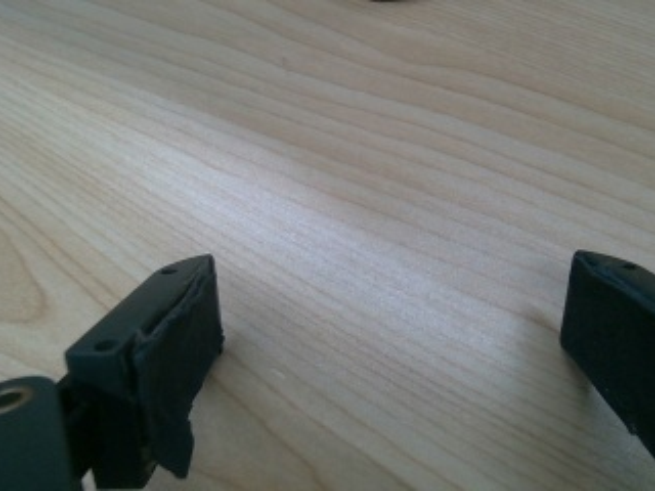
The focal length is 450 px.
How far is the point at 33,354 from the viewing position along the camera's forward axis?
0.346 ft

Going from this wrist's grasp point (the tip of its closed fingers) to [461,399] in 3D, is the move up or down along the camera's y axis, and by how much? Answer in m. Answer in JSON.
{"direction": "down", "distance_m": 0.027}

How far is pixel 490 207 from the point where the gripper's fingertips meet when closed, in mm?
33

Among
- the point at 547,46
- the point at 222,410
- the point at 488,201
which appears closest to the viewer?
the point at 222,410

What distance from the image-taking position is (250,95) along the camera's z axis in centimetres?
14.2

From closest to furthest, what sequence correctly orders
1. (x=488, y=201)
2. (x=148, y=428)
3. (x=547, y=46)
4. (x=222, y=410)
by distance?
(x=148, y=428)
(x=222, y=410)
(x=488, y=201)
(x=547, y=46)

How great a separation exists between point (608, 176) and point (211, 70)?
126mm

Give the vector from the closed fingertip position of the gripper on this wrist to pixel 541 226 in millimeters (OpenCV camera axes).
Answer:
(40, -12, 2)

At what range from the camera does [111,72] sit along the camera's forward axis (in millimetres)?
151

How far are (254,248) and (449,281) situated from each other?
50 mm

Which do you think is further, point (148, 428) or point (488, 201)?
point (488, 201)

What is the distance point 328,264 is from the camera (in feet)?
0.367

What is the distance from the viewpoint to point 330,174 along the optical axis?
0.125 meters

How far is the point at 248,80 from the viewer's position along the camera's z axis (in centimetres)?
14.5

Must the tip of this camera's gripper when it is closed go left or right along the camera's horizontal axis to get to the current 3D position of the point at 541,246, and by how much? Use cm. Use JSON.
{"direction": "right", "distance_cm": 3.9}

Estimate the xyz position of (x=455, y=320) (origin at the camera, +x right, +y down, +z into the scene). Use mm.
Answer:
(30, 18, 103)

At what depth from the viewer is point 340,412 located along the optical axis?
0.312ft

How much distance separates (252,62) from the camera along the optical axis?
0.489ft

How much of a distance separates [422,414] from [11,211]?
120 mm

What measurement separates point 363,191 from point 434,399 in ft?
0.186

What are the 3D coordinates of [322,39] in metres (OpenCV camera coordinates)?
(-0.002, -0.071, 0.153)

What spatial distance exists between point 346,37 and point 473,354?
0.372 ft

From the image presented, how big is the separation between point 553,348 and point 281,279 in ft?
0.217

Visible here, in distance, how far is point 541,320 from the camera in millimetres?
102

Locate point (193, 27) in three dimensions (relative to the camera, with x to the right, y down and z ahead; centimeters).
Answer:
(-4.7, -7.7, 16.0)

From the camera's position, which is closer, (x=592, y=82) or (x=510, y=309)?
(x=510, y=309)

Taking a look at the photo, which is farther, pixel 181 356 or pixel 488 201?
pixel 488 201
